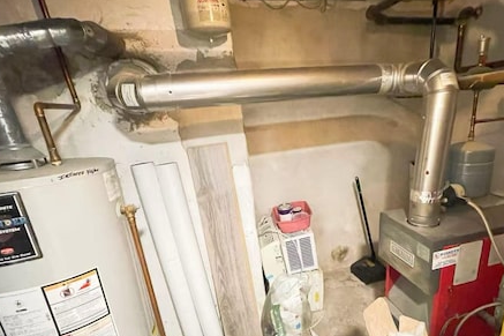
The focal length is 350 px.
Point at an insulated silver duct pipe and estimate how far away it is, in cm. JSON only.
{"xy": [310, 83], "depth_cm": 133.4}
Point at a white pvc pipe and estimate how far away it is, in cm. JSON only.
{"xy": [171, 262], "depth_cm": 160.0}
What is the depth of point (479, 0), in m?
1.973
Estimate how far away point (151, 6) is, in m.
1.347
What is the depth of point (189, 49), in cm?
143.2
